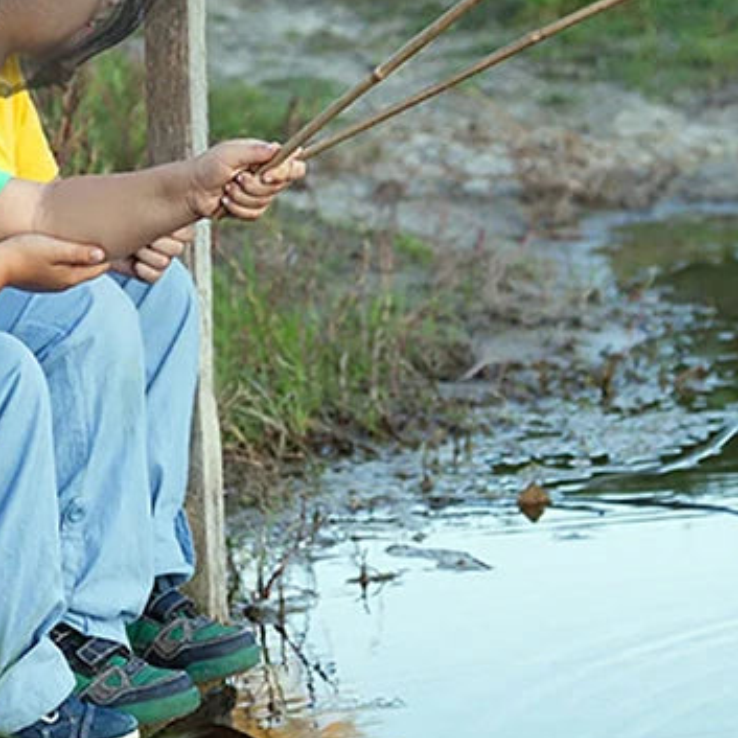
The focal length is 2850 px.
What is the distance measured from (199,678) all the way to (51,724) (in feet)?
1.24

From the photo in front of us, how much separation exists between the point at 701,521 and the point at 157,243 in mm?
1465

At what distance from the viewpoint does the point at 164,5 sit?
170 inches

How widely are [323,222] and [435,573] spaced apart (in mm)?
2387

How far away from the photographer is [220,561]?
15.0 feet

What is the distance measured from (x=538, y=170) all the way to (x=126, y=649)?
12.7ft

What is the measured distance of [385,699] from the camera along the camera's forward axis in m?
4.36

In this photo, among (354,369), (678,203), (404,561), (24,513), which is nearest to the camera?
(24,513)

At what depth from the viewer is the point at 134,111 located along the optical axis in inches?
293

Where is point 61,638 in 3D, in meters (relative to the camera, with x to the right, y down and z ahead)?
(-0.44, 0.39, 4.11)

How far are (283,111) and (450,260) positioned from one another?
1242 mm

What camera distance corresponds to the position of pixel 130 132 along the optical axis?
7177mm

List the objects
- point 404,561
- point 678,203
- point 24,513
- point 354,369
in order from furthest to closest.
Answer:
point 678,203
point 354,369
point 404,561
point 24,513

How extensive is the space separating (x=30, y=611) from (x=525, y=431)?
2.19 metres

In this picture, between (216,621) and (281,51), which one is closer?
(216,621)

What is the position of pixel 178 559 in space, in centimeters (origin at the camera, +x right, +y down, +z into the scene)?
(-29, 29, 435)

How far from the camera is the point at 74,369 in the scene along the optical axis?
406cm

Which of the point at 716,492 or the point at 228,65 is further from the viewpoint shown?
the point at 228,65

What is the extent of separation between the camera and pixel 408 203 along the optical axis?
7.60 metres

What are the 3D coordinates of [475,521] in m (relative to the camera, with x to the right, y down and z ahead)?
(0.19, 0.28, 5.28)

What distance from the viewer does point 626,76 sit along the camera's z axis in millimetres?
8633

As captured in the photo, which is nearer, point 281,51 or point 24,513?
point 24,513

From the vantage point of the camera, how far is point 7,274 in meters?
3.77
